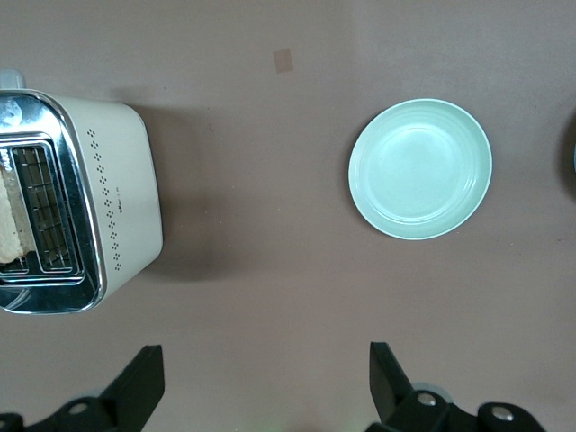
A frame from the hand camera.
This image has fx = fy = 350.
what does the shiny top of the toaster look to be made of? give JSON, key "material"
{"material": "metal"}
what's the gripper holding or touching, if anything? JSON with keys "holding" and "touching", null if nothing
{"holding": null, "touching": null}
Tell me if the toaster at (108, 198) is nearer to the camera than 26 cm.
no
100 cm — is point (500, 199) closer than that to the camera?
yes
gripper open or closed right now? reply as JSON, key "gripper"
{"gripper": "open"}
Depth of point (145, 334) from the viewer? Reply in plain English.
From the lens, point (145, 334) is about 61.3 cm away.
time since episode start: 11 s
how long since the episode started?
It has been 11 s since the episode started.
